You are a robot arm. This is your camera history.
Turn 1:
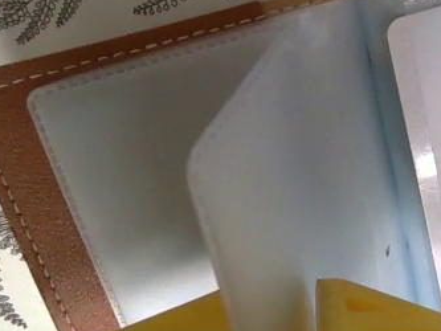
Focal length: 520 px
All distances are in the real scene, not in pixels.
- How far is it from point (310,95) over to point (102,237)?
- They're about 49 mm apart.
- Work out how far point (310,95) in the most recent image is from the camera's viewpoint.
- Roughly 94 mm from the viewpoint.
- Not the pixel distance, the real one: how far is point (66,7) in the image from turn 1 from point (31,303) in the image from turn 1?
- Estimated: 75 mm.
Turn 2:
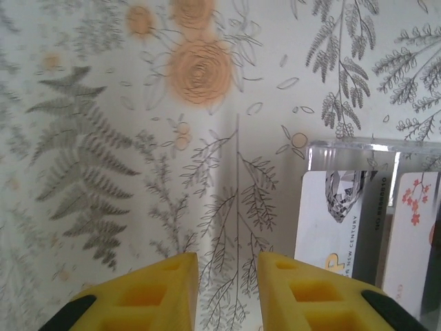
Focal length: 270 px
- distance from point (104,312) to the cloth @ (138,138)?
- They're about 148 mm apart.
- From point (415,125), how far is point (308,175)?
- About 91 mm apart.
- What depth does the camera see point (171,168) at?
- Point (171,168) sits about 188 mm away.
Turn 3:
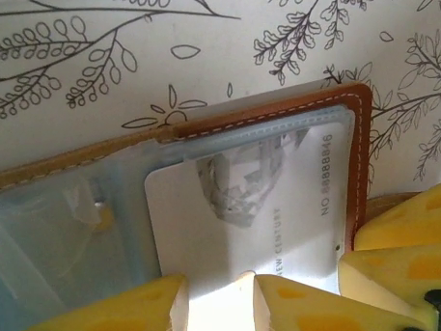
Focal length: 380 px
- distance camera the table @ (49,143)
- The table @ (49,143) sits about 75 mm away.
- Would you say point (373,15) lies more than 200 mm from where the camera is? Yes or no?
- no
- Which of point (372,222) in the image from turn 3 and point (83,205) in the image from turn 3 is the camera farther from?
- I'd go with point (372,222) in the image from turn 3.
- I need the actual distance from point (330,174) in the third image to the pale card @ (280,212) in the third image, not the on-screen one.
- It's about 18 mm.
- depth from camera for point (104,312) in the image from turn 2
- Approximately 58 mm.
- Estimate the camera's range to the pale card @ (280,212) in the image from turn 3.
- 100 mm from the camera.
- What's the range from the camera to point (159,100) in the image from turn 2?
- I'd estimate 185 mm.
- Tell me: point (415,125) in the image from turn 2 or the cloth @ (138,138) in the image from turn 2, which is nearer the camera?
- Closer: point (415,125) in the image from turn 2
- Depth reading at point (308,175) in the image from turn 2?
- It's 101 mm away.
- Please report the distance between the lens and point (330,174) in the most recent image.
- Its depth is about 105 mm.
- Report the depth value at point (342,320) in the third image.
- Roughly 71 mm from the viewpoint.
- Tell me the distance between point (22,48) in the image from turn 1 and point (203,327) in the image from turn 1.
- Roughly 71 mm.
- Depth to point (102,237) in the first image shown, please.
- Looks like 107 mm.
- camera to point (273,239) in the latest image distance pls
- I'd estimate 102 mm.
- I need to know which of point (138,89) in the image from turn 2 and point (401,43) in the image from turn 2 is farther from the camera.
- Point (138,89) in the image from turn 2 is deeper.
